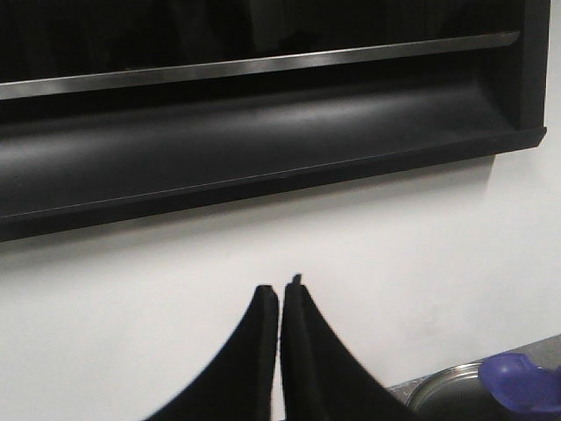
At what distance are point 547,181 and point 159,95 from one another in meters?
0.523

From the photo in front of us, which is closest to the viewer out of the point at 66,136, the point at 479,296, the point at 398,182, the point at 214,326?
the point at 66,136

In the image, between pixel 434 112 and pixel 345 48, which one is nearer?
pixel 345 48

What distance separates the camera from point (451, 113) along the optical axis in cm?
49.9

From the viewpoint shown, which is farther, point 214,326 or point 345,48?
point 214,326

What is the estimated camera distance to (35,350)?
0.454 metres

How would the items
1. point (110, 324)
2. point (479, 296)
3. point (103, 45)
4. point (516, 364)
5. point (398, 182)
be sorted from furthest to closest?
point (479, 296), point (398, 182), point (110, 324), point (103, 45), point (516, 364)

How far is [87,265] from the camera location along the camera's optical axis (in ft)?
1.496

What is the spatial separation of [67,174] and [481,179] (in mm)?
492

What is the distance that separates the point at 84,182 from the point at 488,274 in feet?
1.712

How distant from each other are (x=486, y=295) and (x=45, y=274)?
1.815 feet

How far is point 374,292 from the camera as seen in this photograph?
55.6 cm

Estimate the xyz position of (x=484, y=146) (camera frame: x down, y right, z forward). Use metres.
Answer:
(-0.050, 0.229, 0.488)

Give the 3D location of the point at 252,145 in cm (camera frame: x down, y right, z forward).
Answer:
(-4.7, -3.0, 43.8)

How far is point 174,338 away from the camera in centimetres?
49.5

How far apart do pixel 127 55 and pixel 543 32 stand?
43.0cm

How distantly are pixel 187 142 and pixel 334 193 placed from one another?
19.1 cm

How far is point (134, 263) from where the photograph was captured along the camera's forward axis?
1.539 ft

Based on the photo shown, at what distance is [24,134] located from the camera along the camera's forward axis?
389mm

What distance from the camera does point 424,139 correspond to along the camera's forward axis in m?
0.481

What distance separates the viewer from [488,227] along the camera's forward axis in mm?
585

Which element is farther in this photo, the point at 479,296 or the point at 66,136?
the point at 479,296

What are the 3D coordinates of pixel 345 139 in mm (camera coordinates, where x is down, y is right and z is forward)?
(-55, 69, 462)
